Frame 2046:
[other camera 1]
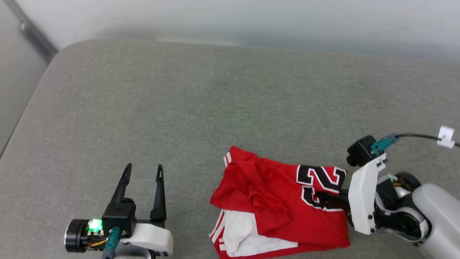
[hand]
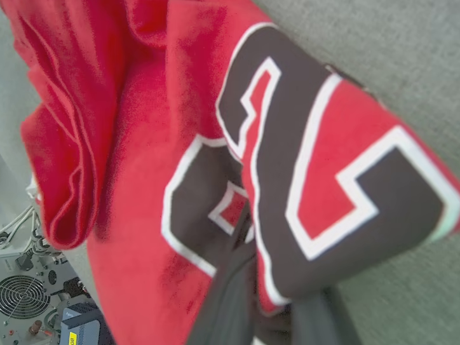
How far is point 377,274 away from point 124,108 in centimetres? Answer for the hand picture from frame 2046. 13.4
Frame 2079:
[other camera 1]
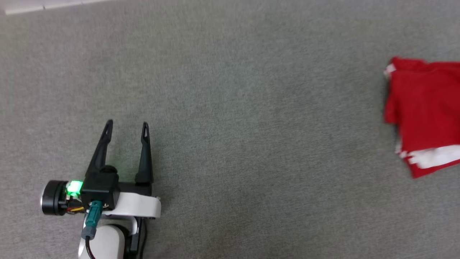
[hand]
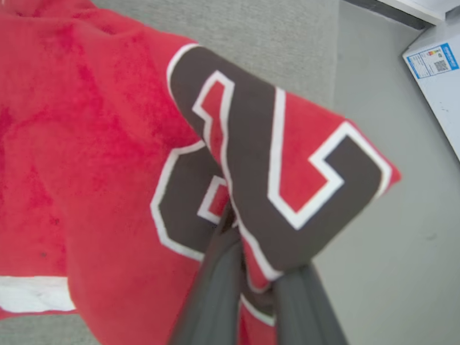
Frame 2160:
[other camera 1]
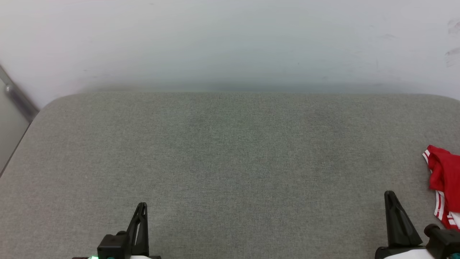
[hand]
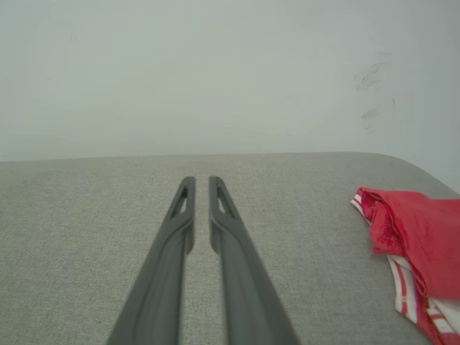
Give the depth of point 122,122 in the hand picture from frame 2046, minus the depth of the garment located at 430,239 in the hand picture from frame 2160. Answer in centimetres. -7.9
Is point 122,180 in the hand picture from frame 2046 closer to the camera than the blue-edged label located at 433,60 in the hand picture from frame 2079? yes
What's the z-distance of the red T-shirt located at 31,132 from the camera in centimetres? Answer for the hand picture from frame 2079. 14.0
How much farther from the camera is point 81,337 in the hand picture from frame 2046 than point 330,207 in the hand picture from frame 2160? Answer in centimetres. 18.4
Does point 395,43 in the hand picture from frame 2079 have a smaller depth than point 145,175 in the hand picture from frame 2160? no
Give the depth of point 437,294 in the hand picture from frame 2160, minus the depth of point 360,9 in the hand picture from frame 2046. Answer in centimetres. 7.7
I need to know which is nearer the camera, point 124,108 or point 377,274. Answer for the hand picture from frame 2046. point 377,274
